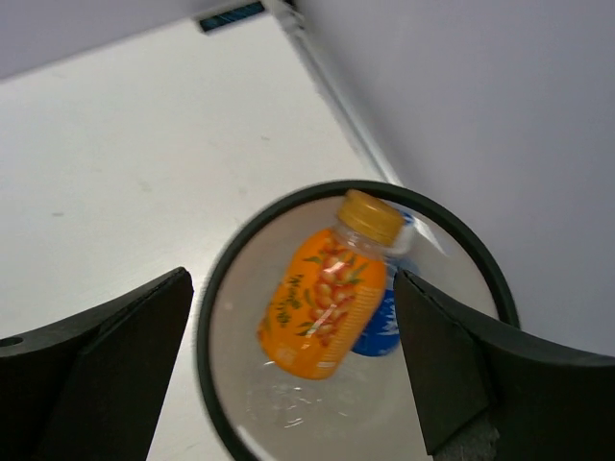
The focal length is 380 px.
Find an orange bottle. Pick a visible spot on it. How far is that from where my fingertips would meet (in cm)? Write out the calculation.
Where the fingertips would meet: pixel (291, 278), depth ≈ 14.9 cm
Orange bottle: pixel (330, 292), depth ≈ 21.7 cm
Ahead = object depth − fingertip depth = 21.7 − 14.9 = 6.8 cm
Right of the fingertips ≈ 1.9 cm
Down from the fingertips ≈ 1.6 cm
Total distance = √(ahead² + right² + down²) = √(6.8² + 1.9² + 1.6²) = 7.2 cm
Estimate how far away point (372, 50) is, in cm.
48.6
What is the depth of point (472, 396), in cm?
7.9
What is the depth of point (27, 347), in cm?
7.2
